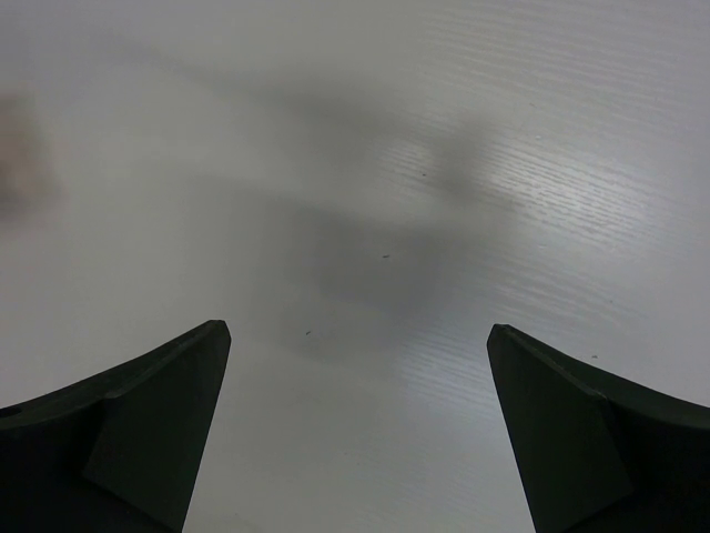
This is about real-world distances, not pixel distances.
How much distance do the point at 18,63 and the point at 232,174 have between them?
0.149 meters

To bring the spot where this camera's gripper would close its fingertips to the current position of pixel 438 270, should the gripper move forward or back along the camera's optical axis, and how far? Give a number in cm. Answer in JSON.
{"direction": "forward", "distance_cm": 9.0}

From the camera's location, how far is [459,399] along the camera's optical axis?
0.834ft

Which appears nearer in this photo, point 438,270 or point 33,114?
point 438,270

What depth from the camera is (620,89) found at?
0.202m

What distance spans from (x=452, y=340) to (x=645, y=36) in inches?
6.79

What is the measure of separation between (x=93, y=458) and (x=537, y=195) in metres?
0.210

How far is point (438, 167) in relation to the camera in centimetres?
22.6

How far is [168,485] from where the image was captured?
10.5cm

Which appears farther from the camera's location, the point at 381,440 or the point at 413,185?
the point at 381,440

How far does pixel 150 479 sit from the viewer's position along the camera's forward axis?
0.096m

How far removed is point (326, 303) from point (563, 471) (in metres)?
0.176

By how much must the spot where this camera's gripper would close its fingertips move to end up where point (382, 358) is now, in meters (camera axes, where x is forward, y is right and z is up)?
(0.109, 0.014, -0.029)

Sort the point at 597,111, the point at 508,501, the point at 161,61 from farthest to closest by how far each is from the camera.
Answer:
the point at 508,501, the point at 161,61, the point at 597,111

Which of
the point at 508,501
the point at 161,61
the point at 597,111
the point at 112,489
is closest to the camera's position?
the point at 112,489

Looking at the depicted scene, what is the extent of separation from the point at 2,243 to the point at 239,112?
19.6 cm

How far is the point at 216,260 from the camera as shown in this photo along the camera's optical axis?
26.4 cm

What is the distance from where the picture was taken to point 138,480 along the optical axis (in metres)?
0.091

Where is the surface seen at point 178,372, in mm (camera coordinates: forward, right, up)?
(111, -47, -26)

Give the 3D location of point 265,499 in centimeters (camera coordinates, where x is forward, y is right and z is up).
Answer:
(29.9, -6.7, -15.7)

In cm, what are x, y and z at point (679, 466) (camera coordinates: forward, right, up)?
(6.0, 4.4, -2.7)

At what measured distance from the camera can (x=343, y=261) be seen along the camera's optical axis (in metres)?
0.248

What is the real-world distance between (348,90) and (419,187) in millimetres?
62

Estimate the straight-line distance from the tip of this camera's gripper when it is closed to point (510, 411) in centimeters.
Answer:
5.4

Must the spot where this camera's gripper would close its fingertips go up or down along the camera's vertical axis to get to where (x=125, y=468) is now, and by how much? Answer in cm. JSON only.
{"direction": "down", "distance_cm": 1.8}

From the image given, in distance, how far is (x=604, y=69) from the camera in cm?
20.1

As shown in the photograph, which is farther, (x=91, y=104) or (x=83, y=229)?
(x=83, y=229)
